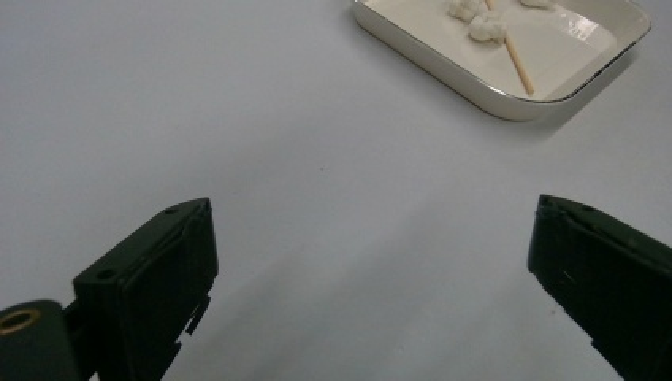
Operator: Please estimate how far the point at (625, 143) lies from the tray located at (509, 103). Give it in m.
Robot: 0.068 metres.
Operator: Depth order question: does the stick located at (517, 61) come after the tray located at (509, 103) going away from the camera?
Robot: Yes.
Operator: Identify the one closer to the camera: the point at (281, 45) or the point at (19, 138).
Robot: The point at (19, 138).
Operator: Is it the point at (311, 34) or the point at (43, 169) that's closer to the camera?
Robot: The point at (43, 169).
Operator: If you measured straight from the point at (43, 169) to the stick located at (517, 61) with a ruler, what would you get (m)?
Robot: 0.250 metres.
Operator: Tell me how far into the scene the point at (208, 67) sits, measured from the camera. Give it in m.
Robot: 0.189 metres.
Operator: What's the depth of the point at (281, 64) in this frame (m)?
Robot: 0.195 metres.
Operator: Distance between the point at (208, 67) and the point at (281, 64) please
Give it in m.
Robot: 0.040 metres.
